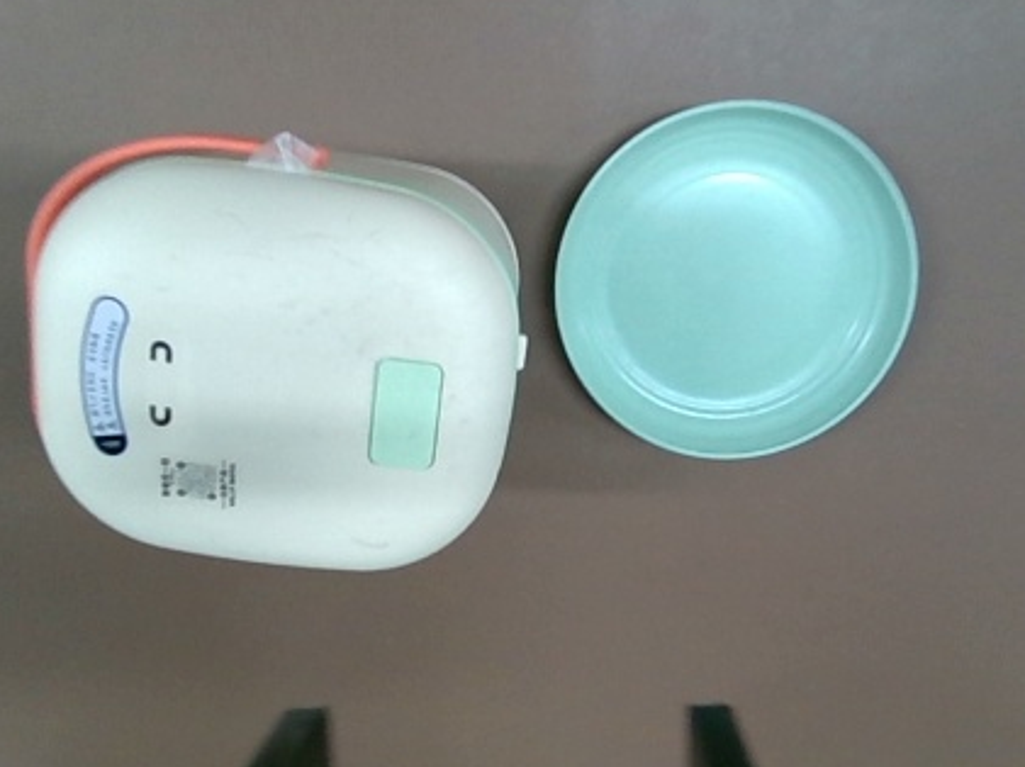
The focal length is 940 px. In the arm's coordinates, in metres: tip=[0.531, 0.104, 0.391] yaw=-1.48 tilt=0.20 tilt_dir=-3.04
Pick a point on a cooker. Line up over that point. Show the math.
Cooker: pixel (273, 385)
Spot straight below the gripper: (557, 274)
Gap right in the picture ≈ -0.106 m
Gap up in the picture ≈ -0.007 m
Picture right, in the arm's axes = (cos(yaw), sin(yaw)) = (cos(-1.48), sin(-1.48)) = (0.091, -0.996)
Picture up, in the arm's axes = (-sin(yaw), cos(yaw)) = (0.996, 0.091)
Move = gap right · picture right + gap up · picture up = -0.106 · (0.091, -0.996) + (-0.007) · (0.996, 0.091) = (-0.017, 0.105) m
Goal = tip + move = (0.531, 0.104) + (-0.017, 0.105) = (0.514, 0.209) m
Distance to move = √((-0.017)² + 0.105²) = 0.106 m
Already lined up (within 0.02 m)? 0.106 ≥ 0.02, so no
